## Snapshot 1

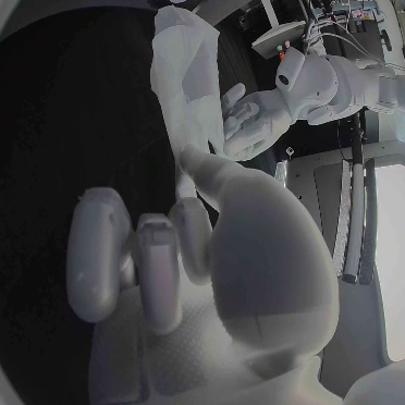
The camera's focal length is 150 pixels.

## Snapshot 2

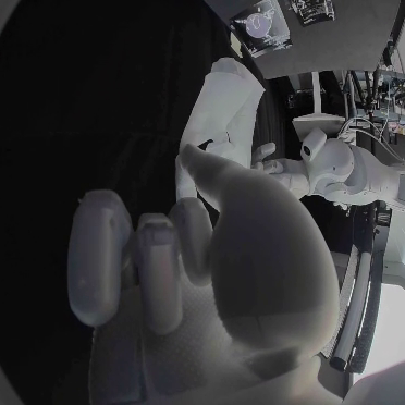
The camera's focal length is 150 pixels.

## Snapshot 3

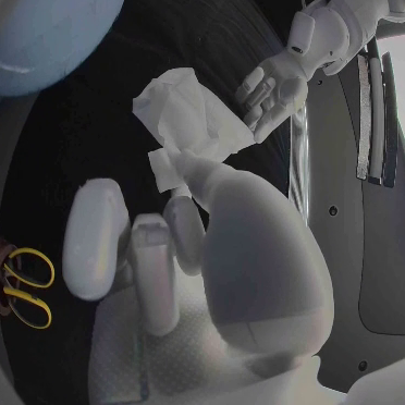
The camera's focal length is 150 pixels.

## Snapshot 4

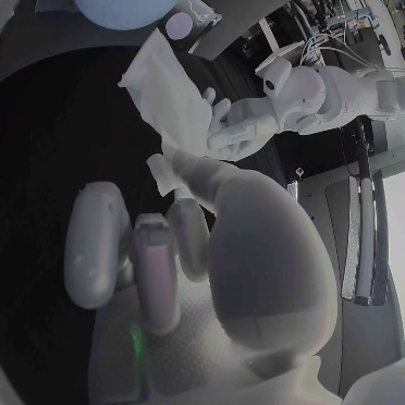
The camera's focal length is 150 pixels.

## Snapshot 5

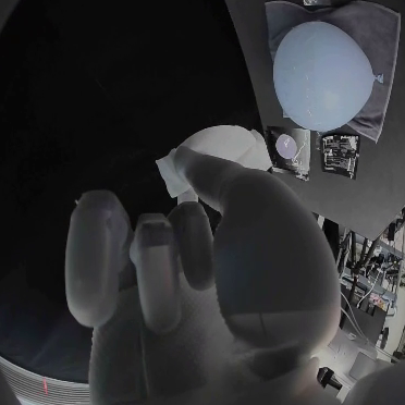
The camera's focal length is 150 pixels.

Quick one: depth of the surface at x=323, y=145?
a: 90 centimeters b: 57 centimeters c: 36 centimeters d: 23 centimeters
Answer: c: 36 centimeters
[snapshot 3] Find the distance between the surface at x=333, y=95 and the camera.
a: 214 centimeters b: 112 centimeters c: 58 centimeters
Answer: b: 112 centimeters
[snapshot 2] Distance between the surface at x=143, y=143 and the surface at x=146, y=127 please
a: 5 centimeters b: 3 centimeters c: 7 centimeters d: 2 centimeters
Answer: a: 5 centimeters
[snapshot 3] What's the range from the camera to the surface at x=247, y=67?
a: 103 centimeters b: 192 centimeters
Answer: a: 103 centimeters
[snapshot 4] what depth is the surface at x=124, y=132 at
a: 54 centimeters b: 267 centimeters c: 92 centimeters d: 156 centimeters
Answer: a: 54 centimeters
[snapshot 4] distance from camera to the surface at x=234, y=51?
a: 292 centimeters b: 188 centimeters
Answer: b: 188 centimeters
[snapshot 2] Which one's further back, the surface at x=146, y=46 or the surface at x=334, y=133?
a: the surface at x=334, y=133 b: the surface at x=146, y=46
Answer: a: the surface at x=334, y=133
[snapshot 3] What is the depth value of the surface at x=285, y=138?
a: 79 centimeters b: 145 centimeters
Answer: b: 145 centimeters
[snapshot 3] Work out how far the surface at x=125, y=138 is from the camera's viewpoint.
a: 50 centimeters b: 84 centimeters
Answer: a: 50 centimeters
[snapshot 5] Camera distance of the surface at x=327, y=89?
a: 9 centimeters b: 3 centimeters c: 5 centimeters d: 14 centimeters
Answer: d: 14 centimeters
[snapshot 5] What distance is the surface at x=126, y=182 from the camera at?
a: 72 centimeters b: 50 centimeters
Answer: b: 50 centimeters
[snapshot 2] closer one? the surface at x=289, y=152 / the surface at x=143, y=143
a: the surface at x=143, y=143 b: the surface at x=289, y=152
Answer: a: the surface at x=143, y=143
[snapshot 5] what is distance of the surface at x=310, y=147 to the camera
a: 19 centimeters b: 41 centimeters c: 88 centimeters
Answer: b: 41 centimeters
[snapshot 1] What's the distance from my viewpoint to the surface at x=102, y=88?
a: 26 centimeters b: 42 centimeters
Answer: b: 42 centimeters
